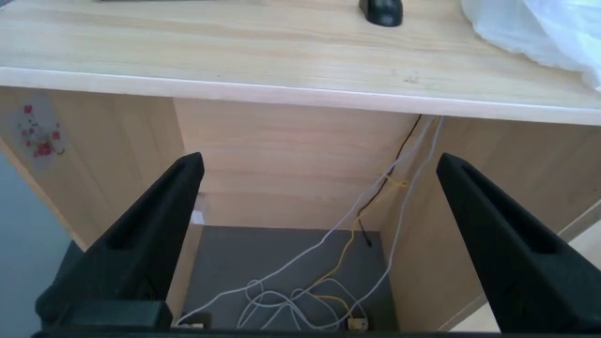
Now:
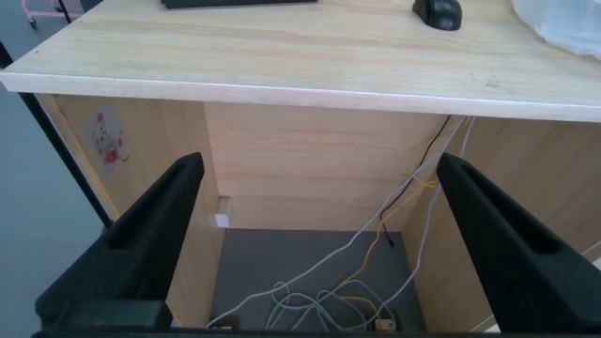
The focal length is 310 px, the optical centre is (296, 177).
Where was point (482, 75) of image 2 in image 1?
[404, 71]
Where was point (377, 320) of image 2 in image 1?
[350, 319]
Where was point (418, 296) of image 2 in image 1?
[392, 295]
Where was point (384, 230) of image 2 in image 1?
[361, 229]
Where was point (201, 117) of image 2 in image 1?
[170, 113]
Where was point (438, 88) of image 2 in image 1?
[353, 83]
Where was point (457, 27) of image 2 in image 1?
[398, 24]
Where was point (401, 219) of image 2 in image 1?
[378, 218]
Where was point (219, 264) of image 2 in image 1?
[193, 260]
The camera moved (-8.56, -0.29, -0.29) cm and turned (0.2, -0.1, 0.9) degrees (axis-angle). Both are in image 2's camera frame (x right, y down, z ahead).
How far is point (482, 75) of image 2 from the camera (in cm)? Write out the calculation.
Match in image 1: (404, 71)
Lens distortion: small
Without the rotation = (404, 71) rotated by (-0.2, 0.1, -0.9) degrees = (403, 70)
Shift in x = 403 - 482 = -79 px
Pixels from centre = 403 - 296 = 107 px
Depth = (focal length · move right - pixels from centre · move ahead) / shift = (310 · (-8.56) - 107 · (-0.29)) / (-79) = (-2653.6 - (-31.03)) / (-79) = -2622.57 / (-79) = 33.2 cm
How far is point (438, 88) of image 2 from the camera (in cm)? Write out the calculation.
Match in image 1: (353, 83)
Lens distortion: small
Without the rotation = (353, 83) rotated by (-0.2, 0.1, -0.9) degrees = (352, 83)
Shift in x = 352 - 438 = -86 px
Pixels from centre = 352 - 296 = 56 px
Depth = (focal length · move right - pixels from centre · move ahead) / shift = (310 · (-8.56) - 56 · (-0.29)) / (-86) = (-2653.6 - (-16.24)) / (-86) = -2637.36 / (-86) = 30.7 cm
